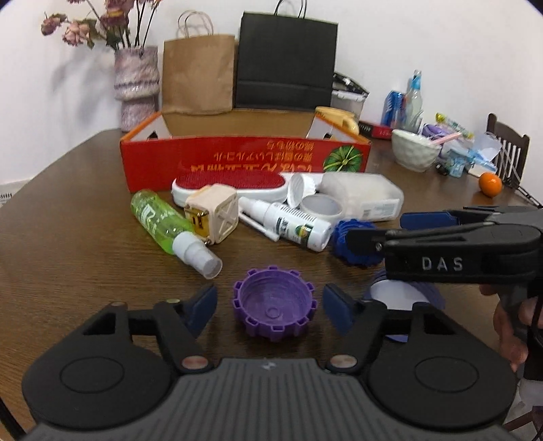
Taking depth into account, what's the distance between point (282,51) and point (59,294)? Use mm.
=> About 662 mm.
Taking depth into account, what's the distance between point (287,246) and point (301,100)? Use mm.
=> About 516 mm.
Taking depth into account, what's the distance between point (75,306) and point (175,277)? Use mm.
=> About 89 mm.
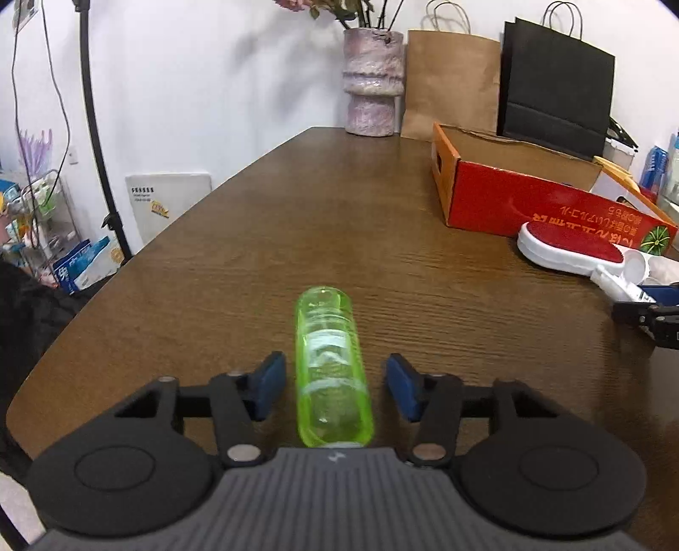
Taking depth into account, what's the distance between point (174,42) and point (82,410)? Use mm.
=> About 984 mm.
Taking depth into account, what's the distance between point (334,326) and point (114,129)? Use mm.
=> About 1222 mm.
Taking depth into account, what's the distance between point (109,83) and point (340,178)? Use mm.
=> About 1044 mm.
